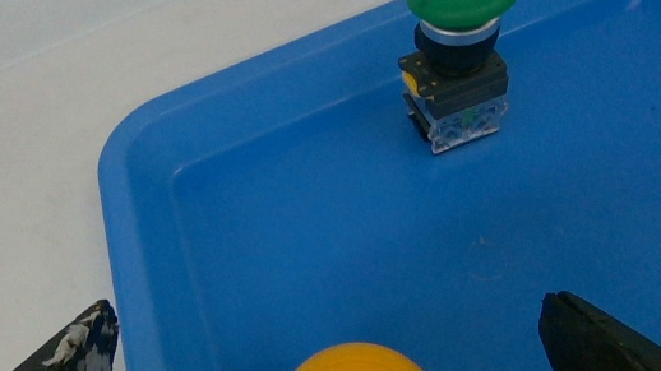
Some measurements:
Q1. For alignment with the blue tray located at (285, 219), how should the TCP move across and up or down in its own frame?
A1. 0.008 metres left, 0.057 metres down.

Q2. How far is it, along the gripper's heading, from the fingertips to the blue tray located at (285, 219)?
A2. 0.122 metres.

